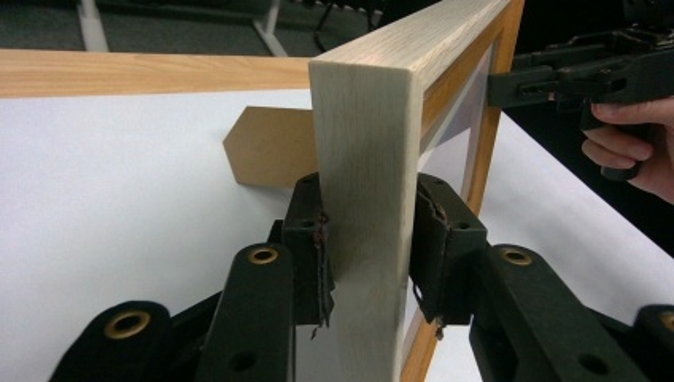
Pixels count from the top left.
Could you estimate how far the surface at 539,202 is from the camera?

40.5 cm

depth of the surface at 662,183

26.7 cm

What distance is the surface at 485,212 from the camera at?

35.6 cm

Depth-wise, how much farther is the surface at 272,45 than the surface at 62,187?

148.3 cm

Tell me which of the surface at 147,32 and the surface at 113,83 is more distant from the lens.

The surface at 147,32

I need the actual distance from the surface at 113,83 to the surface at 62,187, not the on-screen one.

15.1 cm

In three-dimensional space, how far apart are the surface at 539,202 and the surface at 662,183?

14.0 cm

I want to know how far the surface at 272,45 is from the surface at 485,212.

160.9 cm

